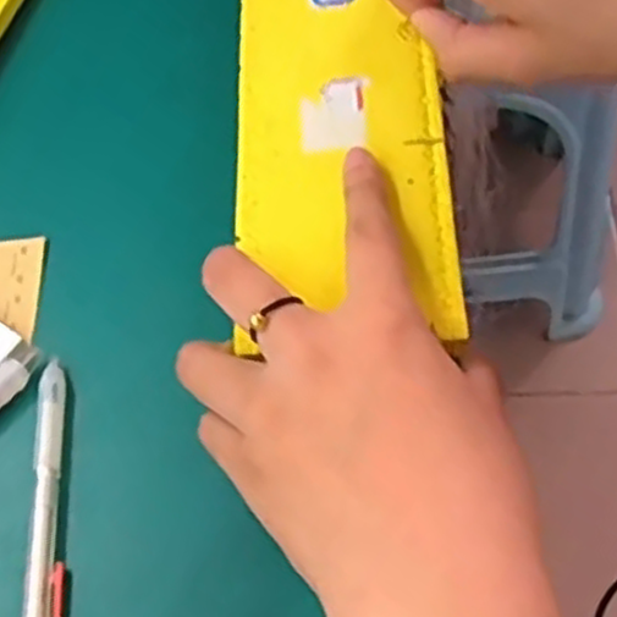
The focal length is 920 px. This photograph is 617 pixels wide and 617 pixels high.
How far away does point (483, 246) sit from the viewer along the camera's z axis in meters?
1.326

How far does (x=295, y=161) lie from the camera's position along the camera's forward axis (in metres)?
0.367

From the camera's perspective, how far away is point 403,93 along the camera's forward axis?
0.380m

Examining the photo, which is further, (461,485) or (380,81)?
(380,81)

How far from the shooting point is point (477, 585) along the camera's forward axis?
23.0cm

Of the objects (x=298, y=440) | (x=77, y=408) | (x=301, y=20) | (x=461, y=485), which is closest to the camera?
(x=461, y=485)

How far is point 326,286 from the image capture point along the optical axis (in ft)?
1.095

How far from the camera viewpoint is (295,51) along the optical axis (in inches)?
15.94

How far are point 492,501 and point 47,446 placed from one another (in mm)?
181

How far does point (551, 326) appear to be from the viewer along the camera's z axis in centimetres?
128.3

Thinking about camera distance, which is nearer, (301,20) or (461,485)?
(461,485)

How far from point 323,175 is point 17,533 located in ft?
0.592

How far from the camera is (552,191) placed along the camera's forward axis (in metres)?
1.308

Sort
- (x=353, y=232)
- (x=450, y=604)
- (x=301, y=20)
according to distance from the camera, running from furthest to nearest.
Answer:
(x=301, y=20) > (x=353, y=232) > (x=450, y=604)

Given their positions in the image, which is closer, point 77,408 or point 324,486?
point 324,486

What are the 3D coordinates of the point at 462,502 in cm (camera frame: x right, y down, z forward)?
(4.1, 5.3, 24.8)

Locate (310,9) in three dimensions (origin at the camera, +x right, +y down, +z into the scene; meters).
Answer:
(0.000, -0.131, 0.417)

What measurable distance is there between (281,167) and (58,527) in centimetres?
16.3

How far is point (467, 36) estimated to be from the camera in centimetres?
36.3

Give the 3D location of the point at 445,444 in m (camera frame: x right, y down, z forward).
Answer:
(0.038, 0.038, 0.260)

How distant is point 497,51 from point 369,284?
11.1cm

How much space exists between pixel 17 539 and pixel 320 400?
143 millimetres

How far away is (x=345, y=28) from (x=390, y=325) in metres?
0.176
